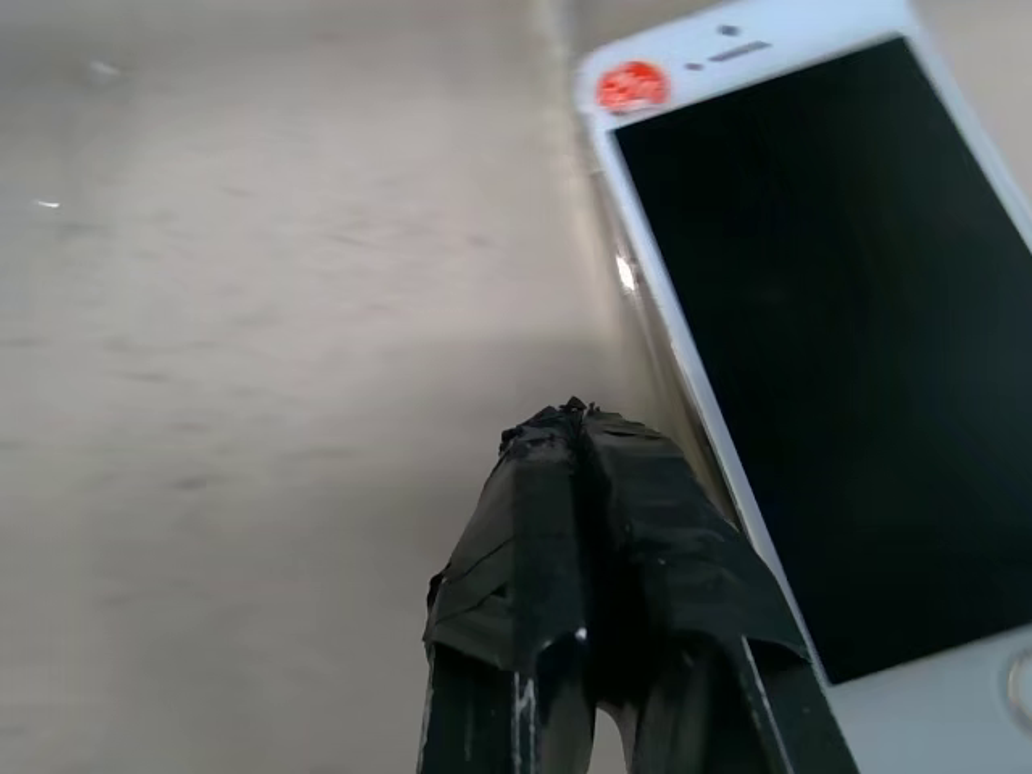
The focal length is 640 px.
Question: Need depth of the pale table at (244, 323) from the camera. Measure in m.
Answer: 0.108

Question: How much length does the small red round sticker at (632, 84) have, in m?
Answer: 0.013

Question: From the camera, how far is the small red round sticker at (632, 84), in m?
Answer: 0.111

